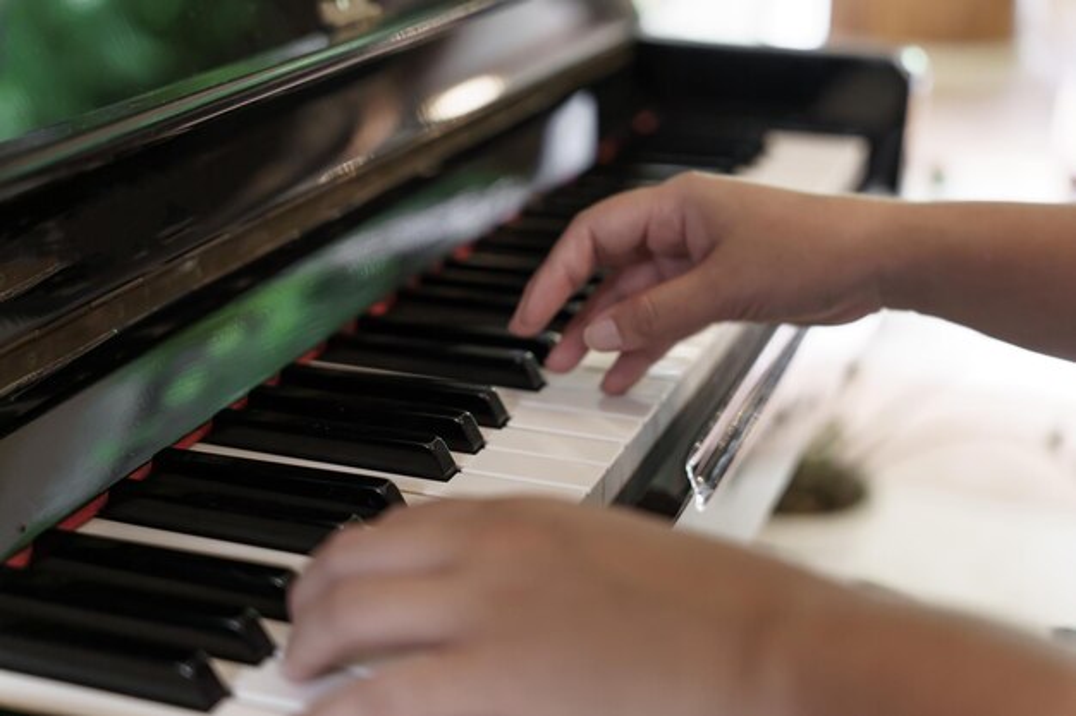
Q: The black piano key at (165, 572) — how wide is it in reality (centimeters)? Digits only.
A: 1.3
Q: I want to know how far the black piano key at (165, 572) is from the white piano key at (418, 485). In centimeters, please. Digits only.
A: 10.2
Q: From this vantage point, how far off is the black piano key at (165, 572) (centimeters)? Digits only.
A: 69.3
